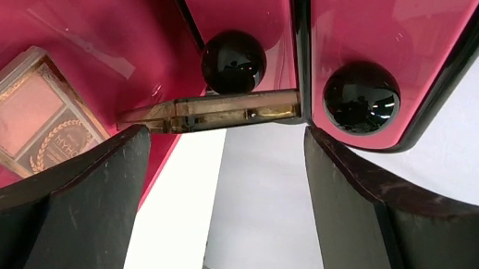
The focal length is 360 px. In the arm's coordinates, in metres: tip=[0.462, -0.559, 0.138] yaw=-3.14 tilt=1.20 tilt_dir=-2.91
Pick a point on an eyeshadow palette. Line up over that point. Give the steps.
Eyeshadow palette: pixel (28, 120)
Going straight down, the gripper lands at: (168, 114)
Offset right in the image ≈ -0.022 m
Offset up in the image ≈ -0.006 m
Image right, in the arm's axes = (cos(yaw), sin(yaw)) = (cos(-3.14), sin(-3.14)) = (-1.000, -0.002)
Image up, in the arm's axes = (-sin(yaw), cos(yaw)) = (0.002, -1.000)
Move = offset right · image right + offset up · image up = -0.022 · (-1.000, -0.002) + (-0.006) · (0.002, -1.000) = (0.022, 0.006) m
New position = tip + move = (0.462, -0.559) + (0.022, 0.006) = (0.484, -0.553) m
Distance to move = √(0.022² + 0.006²) = 0.023 m
Lined up before moving (within 0.02 m)? 0.023 ≥ 0.02, so no
